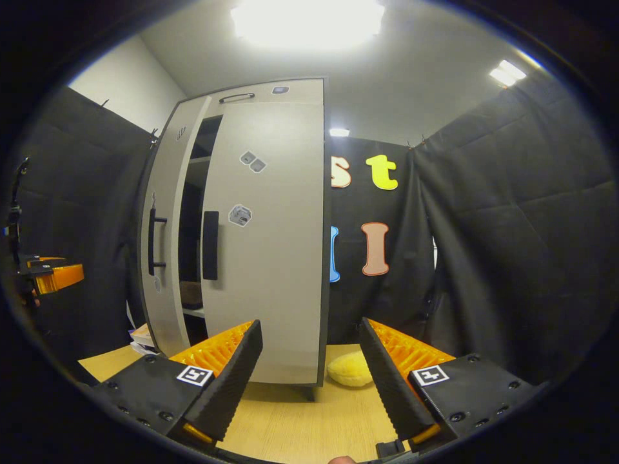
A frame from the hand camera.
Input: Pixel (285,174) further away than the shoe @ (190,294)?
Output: no
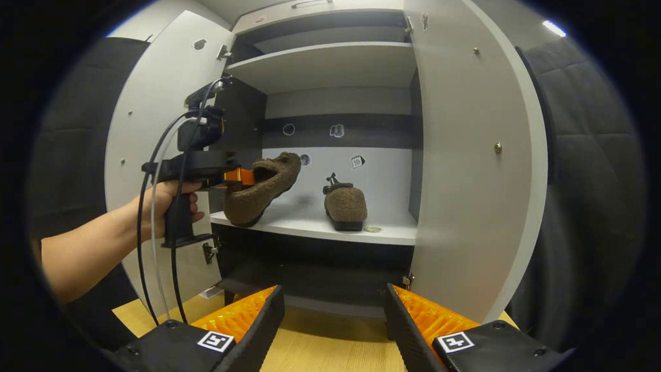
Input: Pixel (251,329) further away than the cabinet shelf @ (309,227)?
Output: no
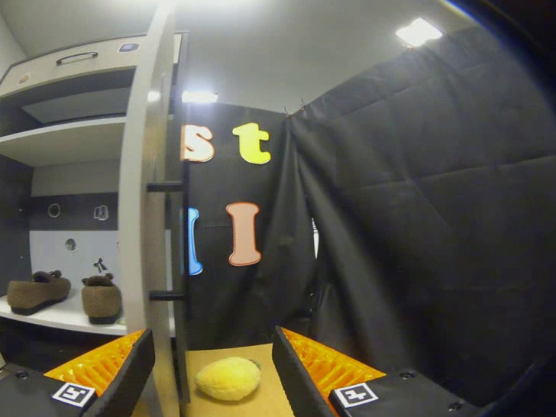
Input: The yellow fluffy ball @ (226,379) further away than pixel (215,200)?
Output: no
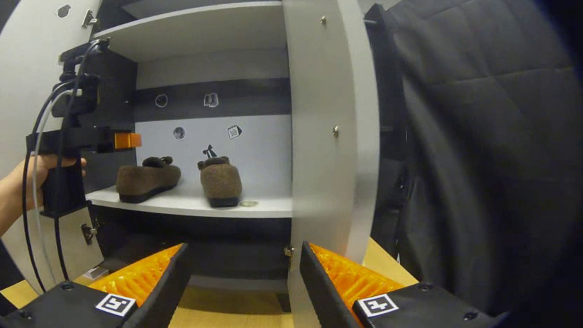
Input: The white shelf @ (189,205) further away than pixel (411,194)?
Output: no
